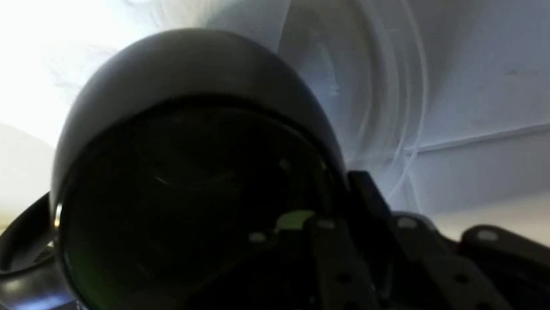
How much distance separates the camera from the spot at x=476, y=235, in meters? about 0.124 m
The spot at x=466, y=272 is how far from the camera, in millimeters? about 102 mm
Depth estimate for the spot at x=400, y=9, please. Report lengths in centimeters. about 21.8 cm
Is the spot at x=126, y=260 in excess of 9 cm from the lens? yes
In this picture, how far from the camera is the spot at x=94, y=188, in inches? about 5.3 in
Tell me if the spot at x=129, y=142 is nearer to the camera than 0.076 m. no
